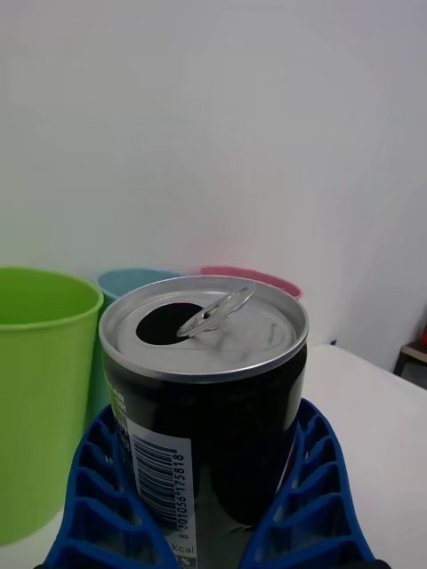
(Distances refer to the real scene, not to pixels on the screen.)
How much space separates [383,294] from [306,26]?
81.9cm

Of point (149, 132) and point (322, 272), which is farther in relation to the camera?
point (322, 272)

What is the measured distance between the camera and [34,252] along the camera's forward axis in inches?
16.01

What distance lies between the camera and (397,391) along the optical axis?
0.766 m

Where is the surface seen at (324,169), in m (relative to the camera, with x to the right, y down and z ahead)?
(0.226, -0.236, 0.702)

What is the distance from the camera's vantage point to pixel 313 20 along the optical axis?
0.555 metres

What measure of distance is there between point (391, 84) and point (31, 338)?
860 millimetres

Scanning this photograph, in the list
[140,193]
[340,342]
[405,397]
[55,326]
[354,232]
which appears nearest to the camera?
[55,326]

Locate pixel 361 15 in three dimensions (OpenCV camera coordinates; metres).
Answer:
(0.267, -0.485, 0.620)

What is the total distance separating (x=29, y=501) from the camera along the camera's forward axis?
318 millimetres

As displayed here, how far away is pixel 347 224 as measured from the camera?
82.8 centimetres

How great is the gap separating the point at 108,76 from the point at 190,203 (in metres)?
0.194

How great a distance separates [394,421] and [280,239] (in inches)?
15.83

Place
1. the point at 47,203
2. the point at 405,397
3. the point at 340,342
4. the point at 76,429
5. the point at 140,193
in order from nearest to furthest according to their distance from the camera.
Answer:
the point at 76,429 < the point at 47,203 < the point at 140,193 < the point at 405,397 < the point at 340,342

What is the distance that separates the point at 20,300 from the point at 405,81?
895mm

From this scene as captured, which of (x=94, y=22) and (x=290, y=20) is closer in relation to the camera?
(x=94, y=22)

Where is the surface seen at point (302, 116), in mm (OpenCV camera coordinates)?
(160, -301, 614)

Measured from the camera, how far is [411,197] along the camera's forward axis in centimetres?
100.0

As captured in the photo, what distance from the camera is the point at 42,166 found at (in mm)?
383

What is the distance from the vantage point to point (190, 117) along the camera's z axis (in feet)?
1.571

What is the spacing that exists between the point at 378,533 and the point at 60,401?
0.387 metres

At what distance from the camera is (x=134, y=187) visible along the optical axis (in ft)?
1.508

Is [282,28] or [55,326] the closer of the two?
[55,326]
